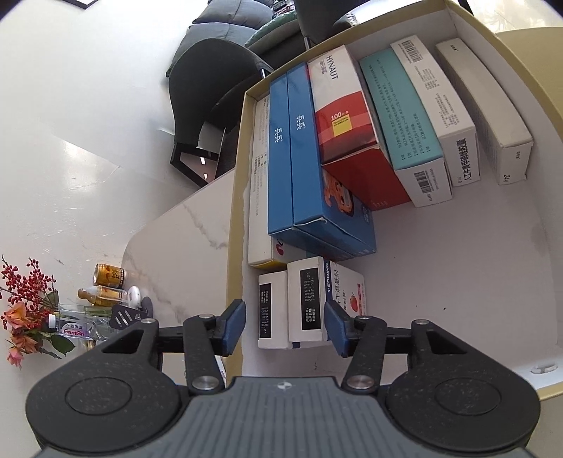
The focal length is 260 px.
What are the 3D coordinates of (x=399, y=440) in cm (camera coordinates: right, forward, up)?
(2.3, 3.7, -3.8)

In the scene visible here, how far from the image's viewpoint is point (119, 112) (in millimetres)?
798

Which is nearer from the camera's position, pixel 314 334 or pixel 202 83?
pixel 314 334

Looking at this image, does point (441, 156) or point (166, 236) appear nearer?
point (441, 156)

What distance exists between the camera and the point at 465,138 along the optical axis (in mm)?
142

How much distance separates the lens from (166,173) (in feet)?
3.110

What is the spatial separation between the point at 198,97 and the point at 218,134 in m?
0.272

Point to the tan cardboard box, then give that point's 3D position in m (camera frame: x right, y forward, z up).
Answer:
[237,197], at (-0.040, 0.225, 0.041)

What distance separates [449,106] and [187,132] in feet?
3.494

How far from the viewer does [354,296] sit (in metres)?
0.222

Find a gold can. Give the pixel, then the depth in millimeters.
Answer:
[108,275], 642 millimeters

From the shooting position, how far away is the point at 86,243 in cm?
64.9

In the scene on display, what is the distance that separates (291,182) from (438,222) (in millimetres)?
140

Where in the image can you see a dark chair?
(210,88)

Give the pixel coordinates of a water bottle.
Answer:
(75, 329)

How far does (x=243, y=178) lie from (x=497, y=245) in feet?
0.773

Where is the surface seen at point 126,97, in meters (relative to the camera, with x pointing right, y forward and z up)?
(-0.652, 0.825, 0.607)

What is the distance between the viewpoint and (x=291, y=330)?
18.2cm

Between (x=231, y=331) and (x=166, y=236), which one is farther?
(x=166, y=236)

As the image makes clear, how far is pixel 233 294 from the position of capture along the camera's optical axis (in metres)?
0.197

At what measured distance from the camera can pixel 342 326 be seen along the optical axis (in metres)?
0.099
